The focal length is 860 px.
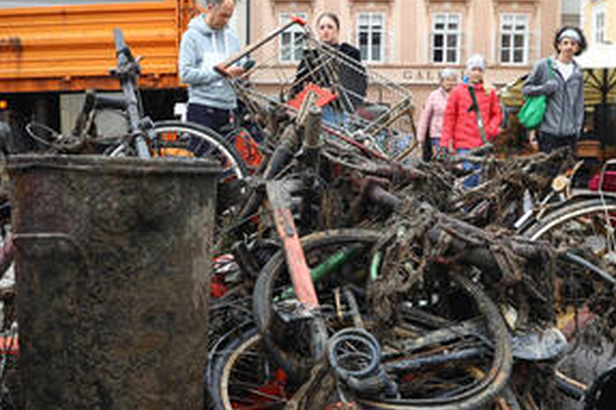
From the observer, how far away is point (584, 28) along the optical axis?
38237mm

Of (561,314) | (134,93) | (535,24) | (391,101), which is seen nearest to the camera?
(561,314)

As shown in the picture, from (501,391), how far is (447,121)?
270 inches

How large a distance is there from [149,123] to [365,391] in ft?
9.09

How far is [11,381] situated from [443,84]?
9.38m

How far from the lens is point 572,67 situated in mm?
8129

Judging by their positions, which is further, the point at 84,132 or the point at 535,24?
the point at 535,24

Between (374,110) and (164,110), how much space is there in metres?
8.07

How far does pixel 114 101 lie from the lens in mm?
4371

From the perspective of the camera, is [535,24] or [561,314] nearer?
[561,314]

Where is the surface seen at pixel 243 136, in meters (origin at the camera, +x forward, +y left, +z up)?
(5.18, 0.39, 0.41)

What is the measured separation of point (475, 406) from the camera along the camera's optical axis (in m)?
2.65

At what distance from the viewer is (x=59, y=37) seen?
12281mm

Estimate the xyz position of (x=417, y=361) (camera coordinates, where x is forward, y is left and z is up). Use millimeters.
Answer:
(2836, -359, -518)

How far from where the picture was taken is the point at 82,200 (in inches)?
84.3

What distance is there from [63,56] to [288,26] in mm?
8115

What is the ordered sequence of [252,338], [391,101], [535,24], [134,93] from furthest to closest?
[535,24], [391,101], [134,93], [252,338]

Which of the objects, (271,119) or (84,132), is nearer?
(84,132)

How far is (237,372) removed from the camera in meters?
2.97

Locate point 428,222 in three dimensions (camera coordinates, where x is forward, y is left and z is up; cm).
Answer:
(315, -43, -6)

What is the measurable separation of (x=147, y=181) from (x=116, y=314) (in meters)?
0.35

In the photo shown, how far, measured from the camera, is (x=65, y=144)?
2767mm

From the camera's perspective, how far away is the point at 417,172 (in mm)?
3859
